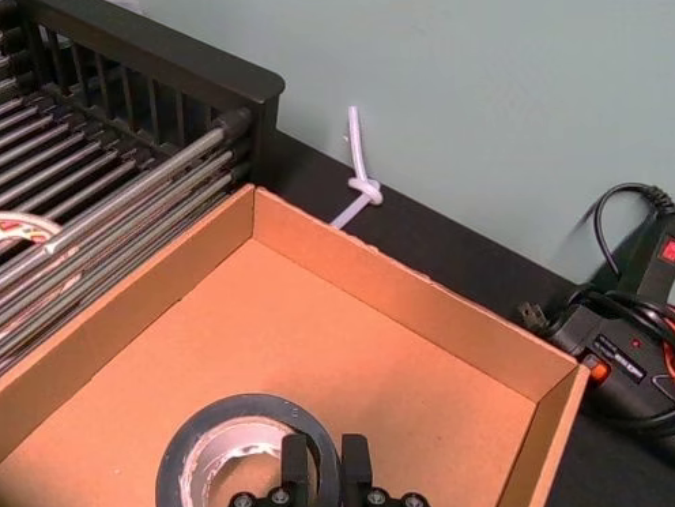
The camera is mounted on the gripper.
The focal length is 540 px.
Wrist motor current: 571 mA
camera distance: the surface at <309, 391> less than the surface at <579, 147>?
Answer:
Yes.
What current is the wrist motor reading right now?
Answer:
571 mA
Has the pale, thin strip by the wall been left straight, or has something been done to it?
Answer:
Tied in a knot
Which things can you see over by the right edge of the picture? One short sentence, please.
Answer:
There is black electrical gear with red switches, along with some black cables.
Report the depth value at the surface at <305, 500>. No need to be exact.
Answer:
15 cm.
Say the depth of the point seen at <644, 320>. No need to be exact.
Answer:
26 cm.
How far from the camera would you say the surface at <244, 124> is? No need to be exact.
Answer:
28 cm.
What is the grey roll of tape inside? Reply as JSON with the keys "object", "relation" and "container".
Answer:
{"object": "grey roll of tape", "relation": "in", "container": "cardboard box"}
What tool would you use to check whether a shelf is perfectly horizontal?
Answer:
A spirit level
